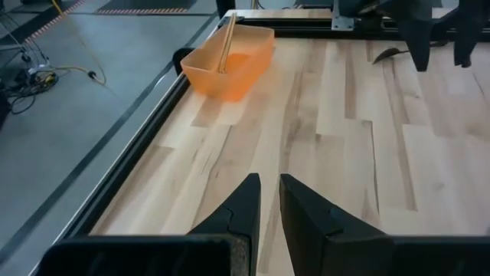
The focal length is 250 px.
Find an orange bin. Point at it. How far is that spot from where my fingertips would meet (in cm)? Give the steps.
Where the fingertips would meet: pixel (270, 183), depth ≈ 11.0 cm
Orange bin: pixel (227, 87), depth ≈ 45.3 cm
Ahead = object depth − fingertip depth = 45.3 − 11.0 = 34.3 cm
Right of the fingertips ≈ -4.7 cm
Down from the fingertips ≈ -11.6 cm
Total distance = √(ahead² + right² + down²) = √(34.3² + (-4.7)² + (-11.6)²) = 36.5 cm
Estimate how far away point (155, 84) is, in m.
2.089
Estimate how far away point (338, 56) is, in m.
0.545
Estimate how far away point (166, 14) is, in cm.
310.3
